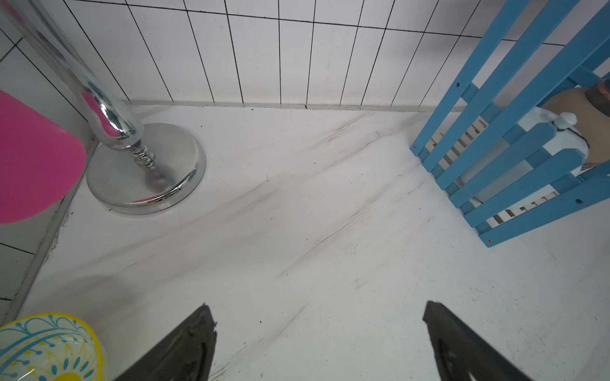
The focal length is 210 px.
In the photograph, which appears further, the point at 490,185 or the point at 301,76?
the point at 301,76

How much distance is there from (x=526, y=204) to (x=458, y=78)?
19.8 centimetres

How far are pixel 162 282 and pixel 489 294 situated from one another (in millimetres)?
436

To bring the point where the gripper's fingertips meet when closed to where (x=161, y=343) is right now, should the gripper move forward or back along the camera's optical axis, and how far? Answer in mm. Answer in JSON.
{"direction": "back", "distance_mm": 23}

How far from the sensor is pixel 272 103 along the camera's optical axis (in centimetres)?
44.8

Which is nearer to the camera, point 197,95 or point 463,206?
point 463,206

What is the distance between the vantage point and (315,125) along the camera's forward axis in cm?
41.6

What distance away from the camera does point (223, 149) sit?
1.182 feet

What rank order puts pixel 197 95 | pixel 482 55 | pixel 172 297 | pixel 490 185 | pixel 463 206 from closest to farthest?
1. pixel 172 297
2. pixel 482 55
3. pixel 490 185
4. pixel 463 206
5. pixel 197 95

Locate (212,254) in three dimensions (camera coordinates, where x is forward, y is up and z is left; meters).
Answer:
(0.279, -0.077, 0.134)

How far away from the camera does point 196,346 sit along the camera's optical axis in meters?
0.085

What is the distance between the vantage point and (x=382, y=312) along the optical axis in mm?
274

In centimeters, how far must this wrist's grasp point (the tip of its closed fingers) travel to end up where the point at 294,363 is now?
19.3

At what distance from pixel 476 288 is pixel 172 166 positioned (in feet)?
1.534

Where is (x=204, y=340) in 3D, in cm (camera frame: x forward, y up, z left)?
(9.0, -5.9, 4.7)

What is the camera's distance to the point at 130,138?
25.6 centimetres

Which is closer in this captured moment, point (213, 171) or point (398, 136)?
point (213, 171)

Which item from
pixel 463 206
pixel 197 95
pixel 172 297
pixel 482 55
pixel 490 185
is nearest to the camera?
pixel 172 297

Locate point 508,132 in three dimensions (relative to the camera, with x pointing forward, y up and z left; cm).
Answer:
(27.0, 7.0, -24.5)

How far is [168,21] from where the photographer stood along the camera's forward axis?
31.7 cm

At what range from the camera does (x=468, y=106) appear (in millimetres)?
302

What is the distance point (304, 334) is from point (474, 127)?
1.148 ft

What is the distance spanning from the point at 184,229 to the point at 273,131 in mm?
211

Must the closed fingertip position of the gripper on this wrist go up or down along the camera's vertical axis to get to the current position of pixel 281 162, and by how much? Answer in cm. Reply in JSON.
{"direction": "up", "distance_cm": 9.6}

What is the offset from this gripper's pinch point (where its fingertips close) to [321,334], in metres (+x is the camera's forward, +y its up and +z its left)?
(0.158, -0.109, -0.007)

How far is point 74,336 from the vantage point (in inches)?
7.74

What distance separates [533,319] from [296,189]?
0.376 meters
